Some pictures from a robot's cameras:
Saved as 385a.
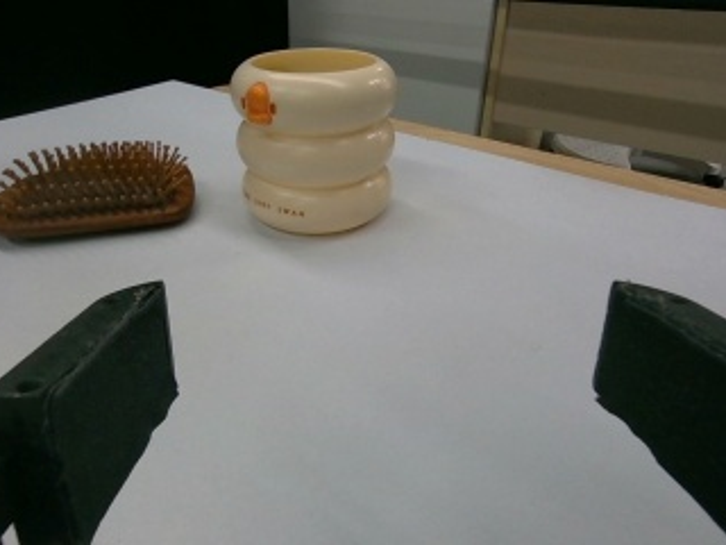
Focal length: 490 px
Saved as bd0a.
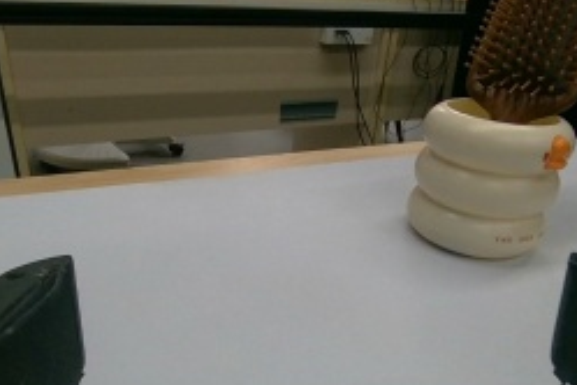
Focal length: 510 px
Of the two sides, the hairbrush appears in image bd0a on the right.
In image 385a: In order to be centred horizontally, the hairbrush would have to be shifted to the right.
